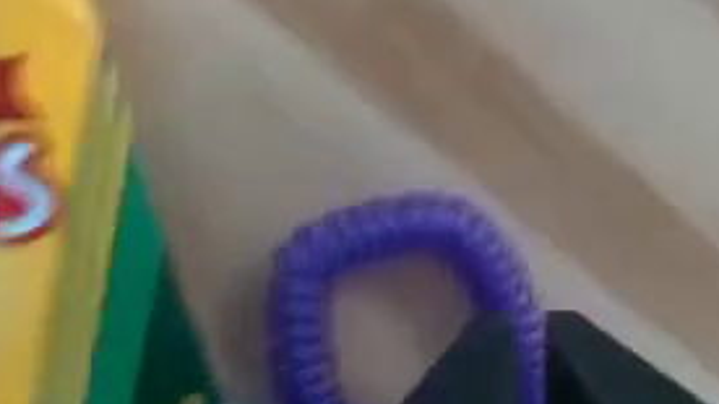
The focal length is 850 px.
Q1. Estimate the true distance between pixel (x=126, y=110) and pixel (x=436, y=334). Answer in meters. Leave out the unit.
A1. 0.054

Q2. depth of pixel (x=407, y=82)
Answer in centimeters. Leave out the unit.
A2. 12.2

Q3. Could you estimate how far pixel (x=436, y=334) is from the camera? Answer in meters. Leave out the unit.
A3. 0.127

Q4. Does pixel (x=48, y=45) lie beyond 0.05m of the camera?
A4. yes

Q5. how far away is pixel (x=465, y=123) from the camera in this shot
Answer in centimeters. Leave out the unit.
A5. 12.4

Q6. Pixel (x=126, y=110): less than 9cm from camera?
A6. no

